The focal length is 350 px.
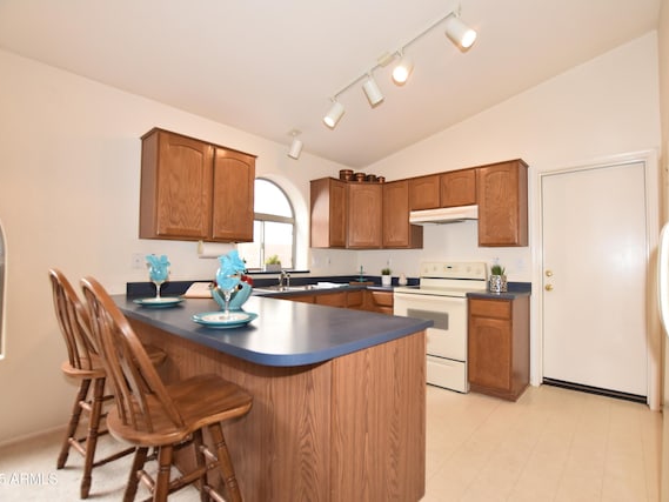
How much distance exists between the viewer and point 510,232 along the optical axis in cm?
318

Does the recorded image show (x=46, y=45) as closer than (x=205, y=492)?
No

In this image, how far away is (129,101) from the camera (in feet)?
9.13

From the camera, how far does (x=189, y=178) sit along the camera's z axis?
9.15 ft

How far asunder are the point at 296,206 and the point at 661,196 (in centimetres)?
348

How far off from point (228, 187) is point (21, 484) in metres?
2.21

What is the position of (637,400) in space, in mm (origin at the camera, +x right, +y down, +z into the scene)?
(2542, 1251, 2820)

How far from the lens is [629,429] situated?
2.37 metres

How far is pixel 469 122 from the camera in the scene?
3.78 metres

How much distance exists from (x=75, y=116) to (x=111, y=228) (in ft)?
2.63

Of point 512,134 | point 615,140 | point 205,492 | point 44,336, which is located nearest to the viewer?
point 205,492

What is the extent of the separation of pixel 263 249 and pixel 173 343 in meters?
2.09

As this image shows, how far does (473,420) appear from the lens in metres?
2.54

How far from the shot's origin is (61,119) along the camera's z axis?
248 centimetres

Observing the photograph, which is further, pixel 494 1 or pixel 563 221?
pixel 563 221

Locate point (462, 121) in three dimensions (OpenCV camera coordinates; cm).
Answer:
(143, -144, 383)

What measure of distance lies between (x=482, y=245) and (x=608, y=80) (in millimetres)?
1775

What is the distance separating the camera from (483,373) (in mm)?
2987

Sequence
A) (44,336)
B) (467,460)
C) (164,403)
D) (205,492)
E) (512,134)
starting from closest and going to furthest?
(164,403), (205,492), (467,460), (44,336), (512,134)

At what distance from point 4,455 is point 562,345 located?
423 cm

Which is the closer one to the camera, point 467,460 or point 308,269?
point 467,460

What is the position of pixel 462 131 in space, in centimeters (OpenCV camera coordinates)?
(143, -133, 383)

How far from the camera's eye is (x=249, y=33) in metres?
2.30
